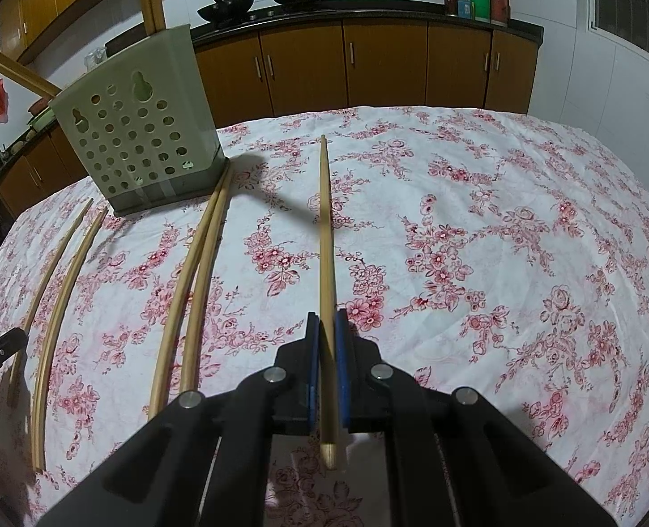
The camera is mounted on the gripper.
Pixel column 101, row 222 and pixel column 114, row 254: which one is nearer to the camera?
=> Pixel column 114, row 254
Distance to pixel column 535, row 138 exceeds distance to pixel column 181, row 390 by how much? (in centimeters) Spell it out.
=> Fourteen centimetres
In this picture, how far from the camera is pixel column 271, row 382? (in centimeters) Spell it out.
=> Seven centimetres
